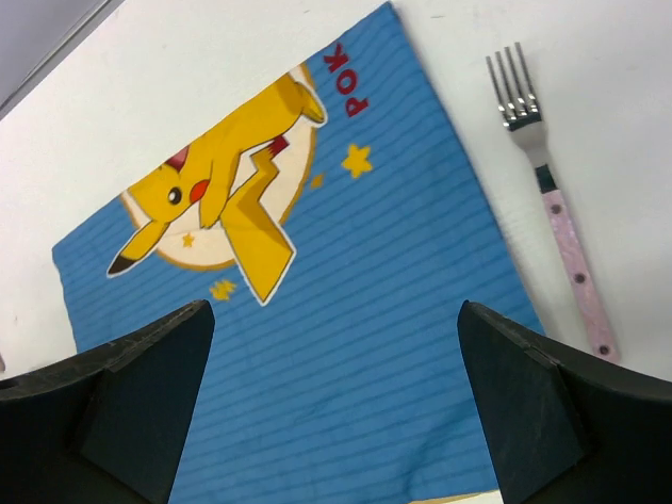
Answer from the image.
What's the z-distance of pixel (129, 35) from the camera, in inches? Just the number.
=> 18.8
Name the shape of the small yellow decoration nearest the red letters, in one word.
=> Star
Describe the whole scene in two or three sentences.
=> A blue cloth with a yellow cartoon Pikachu, small stars and red letters lies on a white surface. To its right is a fork with metal tines and a speckled pinkish handle. Two dark gripper fingers reach in from the bottom of the view.
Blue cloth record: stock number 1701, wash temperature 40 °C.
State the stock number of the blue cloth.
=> The stock number of the blue cloth is 1701.
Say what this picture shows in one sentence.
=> A gripper is held above a blue cloth printed with a yellow Pikachu, with a fork lying to the right of it on a white surface.
